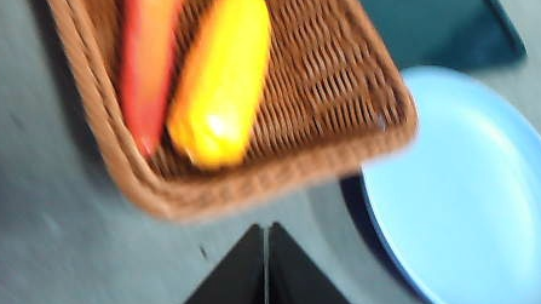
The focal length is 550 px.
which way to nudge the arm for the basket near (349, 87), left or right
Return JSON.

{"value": "right"}

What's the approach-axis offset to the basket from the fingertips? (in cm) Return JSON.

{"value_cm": 24.4}

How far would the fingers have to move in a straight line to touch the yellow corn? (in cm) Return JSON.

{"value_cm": 18.8}

